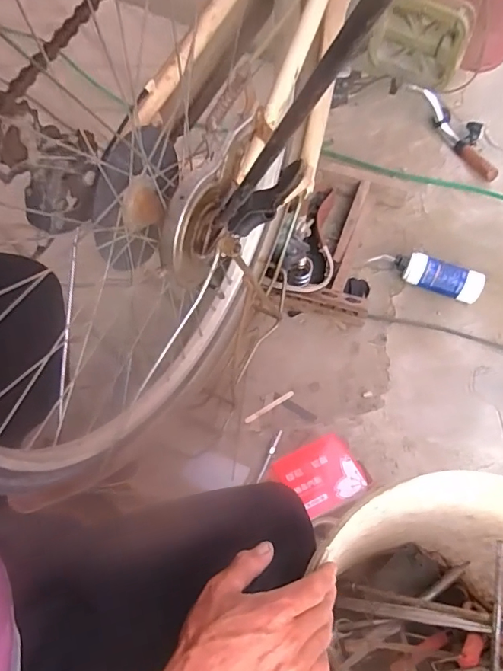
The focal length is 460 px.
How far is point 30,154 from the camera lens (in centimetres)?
37.2

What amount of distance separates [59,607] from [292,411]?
52.6 cm

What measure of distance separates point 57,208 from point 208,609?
384 millimetres

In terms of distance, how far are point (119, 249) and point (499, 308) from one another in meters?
0.84

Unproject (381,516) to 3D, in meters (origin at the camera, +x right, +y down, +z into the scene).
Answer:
(0.146, 0.203, 0.483)

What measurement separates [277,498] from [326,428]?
336 millimetres

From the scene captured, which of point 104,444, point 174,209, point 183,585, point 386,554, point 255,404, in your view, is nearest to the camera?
point 174,209

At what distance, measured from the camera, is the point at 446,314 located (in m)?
0.99

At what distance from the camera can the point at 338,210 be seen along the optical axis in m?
1.15

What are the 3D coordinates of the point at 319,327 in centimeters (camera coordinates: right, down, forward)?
(14.5, -0.6, 97.5)

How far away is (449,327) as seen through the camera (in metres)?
0.97

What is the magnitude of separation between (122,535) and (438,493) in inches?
13.59

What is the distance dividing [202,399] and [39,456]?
362 millimetres

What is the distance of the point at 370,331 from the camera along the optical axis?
0.96m

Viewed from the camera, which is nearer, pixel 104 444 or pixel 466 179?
pixel 104 444

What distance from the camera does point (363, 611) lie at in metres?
0.60

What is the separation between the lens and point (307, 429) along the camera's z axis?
84.1cm

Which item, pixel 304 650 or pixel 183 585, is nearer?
pixel 304 650

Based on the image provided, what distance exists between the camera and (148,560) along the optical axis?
1.567 ft

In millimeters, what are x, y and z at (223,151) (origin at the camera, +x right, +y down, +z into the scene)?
(-23, -153, 449)

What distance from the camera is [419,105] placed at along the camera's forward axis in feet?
4.34

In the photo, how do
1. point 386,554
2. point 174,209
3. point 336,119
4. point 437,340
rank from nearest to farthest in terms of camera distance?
point 174,209 < point 386,554 < point 437,340 < point 336,119

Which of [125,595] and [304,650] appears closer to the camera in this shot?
[304,650]
